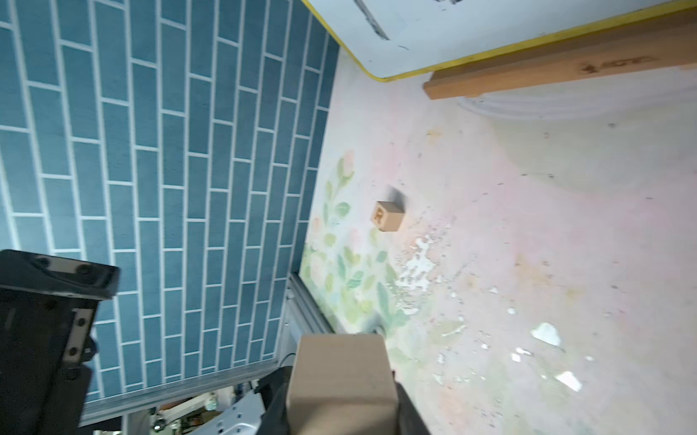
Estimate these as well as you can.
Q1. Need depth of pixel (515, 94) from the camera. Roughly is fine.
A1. 281 millimeters

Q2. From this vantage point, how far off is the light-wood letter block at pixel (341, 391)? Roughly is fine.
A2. 73 millimeters

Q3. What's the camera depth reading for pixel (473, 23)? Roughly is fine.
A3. 234 millimeters

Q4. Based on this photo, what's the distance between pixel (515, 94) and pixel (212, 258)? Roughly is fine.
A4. 590 millimeters

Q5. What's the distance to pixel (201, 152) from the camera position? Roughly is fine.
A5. 521 millimeters

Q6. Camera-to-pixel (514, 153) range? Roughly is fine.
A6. 280 millimeters

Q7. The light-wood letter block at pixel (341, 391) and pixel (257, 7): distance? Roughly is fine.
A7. 580 millimeters

